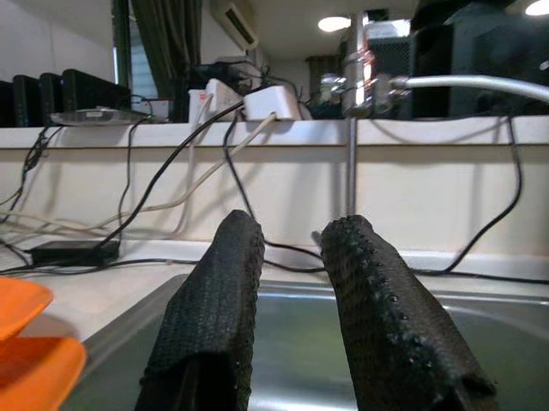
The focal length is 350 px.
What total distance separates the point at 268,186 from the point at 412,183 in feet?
0.733

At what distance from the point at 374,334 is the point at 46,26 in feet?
4.355

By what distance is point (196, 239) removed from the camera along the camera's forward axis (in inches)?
23.90

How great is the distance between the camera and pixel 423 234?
52.7 cm

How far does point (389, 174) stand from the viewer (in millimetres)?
524

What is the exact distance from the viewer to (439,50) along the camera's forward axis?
0.548 m

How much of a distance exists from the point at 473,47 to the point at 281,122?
31.2cm

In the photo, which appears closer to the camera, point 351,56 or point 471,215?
point 351,56

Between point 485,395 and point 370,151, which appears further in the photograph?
point 370,151

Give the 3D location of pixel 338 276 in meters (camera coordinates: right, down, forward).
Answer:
(0.017, 0.021, 0.093)

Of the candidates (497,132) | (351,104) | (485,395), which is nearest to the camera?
(485,395)

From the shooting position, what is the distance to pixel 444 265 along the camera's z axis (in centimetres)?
51.5

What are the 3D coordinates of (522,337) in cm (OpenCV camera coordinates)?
(27.7, 15.9, 38.3)

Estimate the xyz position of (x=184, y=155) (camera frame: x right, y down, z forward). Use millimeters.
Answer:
(-157, -72, 577)

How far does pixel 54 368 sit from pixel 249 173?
37.1 cm

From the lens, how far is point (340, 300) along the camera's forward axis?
9.0 centimetres

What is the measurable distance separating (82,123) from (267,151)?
0.304 metres

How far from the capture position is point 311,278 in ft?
1.720

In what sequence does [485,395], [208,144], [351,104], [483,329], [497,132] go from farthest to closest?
1. [208,144]
2. [497,132]
3. [483,329]
4. [351,104]
5. [485,395]

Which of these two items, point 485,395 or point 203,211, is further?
point 203,211

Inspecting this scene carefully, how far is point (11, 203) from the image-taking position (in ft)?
2.175

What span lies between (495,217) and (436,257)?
0.103 metres

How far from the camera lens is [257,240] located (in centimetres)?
9.7
